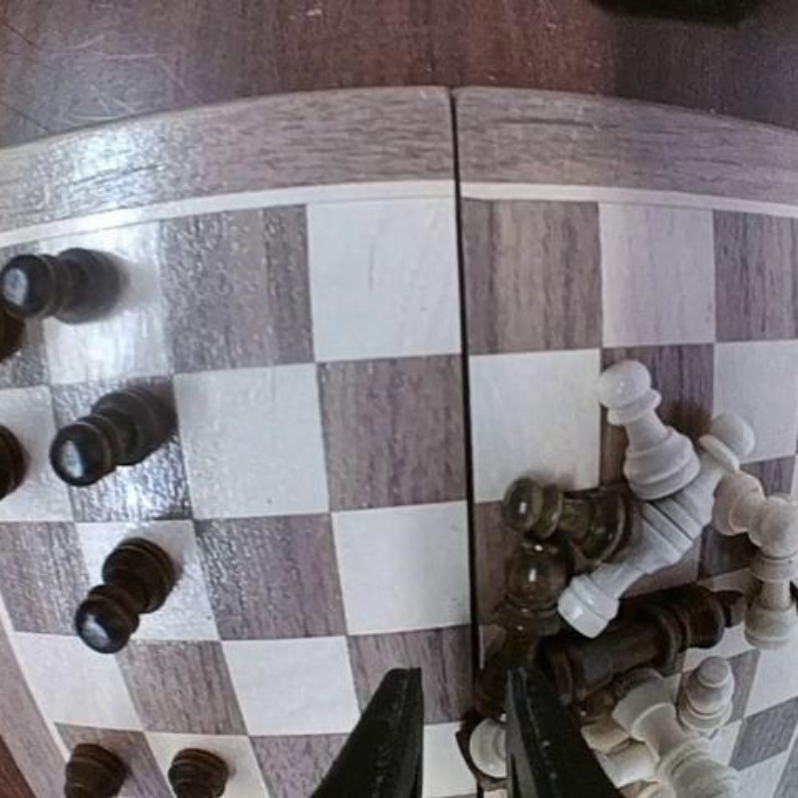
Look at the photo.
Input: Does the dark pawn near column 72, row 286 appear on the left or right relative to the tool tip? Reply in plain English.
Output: Looks like left.
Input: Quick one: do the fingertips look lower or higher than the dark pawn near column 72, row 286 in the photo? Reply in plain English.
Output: In the photo, the fingertips appear lower than the dark pawn near column 72, row 286.
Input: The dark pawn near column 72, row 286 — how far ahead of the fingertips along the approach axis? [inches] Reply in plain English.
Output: Looks like 0.8 in.
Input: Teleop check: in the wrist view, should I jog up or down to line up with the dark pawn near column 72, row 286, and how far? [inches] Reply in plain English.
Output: Nudge it 2.8 in up.
